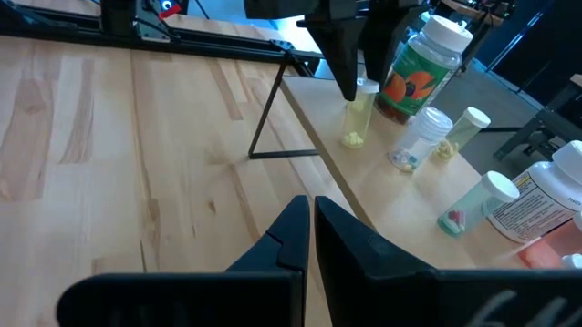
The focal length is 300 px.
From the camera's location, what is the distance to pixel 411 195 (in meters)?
0.277

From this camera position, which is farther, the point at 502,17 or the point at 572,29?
the point at 572,29

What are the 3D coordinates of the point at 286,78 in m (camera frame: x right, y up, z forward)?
(-0.005, 0.100, 0.350)

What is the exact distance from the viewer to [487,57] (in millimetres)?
4429

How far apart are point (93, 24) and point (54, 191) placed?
366 millimetres

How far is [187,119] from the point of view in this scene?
1.510 ft

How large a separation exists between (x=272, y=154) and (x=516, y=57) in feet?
16.767

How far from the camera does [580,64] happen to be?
12.019 ft

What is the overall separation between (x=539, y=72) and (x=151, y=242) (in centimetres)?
525.9

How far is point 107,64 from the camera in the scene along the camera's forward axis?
0.490m

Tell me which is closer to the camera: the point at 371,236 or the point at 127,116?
the point at 371,236

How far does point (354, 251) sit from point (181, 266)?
0.287 meters

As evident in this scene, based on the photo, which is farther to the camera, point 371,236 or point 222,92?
point 222,92

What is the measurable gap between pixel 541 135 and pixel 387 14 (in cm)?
328.6

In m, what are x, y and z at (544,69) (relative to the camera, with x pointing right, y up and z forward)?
(3.399, 1.260, 3.946)

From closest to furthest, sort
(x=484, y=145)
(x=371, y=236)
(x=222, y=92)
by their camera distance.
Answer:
(x=371, y=236)
(x=222, y=92)
(x=484, y=145)

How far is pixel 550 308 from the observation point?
0.036 m

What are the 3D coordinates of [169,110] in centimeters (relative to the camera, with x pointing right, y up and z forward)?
(-19.1, 8.3, 46.2)

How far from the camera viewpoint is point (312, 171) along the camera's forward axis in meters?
0.474

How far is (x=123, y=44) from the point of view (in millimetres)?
530

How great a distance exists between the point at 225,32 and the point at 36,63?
375 millimetres

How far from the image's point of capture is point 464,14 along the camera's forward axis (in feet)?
9.099

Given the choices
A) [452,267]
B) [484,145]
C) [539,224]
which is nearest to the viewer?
[452,267]
